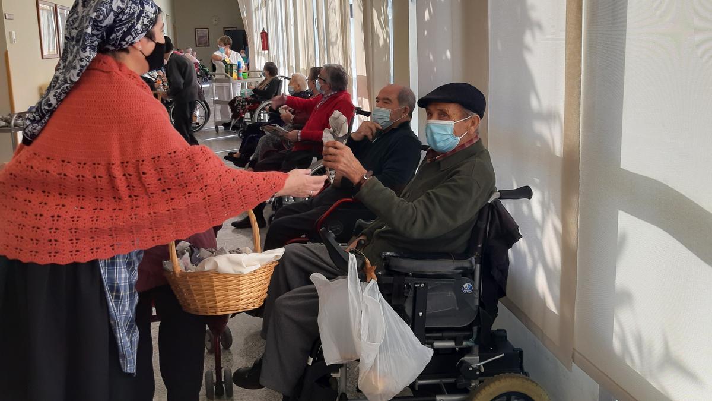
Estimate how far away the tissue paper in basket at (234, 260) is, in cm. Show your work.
Endpoints: (196, 266), (281, 257)
Real size ≈ 21.9 cm
Apparent size = sqrt((281 - 196)^2 + (266 - 257)^2) = 85 px
Focal length ≈ 640 px
Distance from the camera = focal length * real size / apparent size = 640 * 21.9 / 85 = 164.9 cm
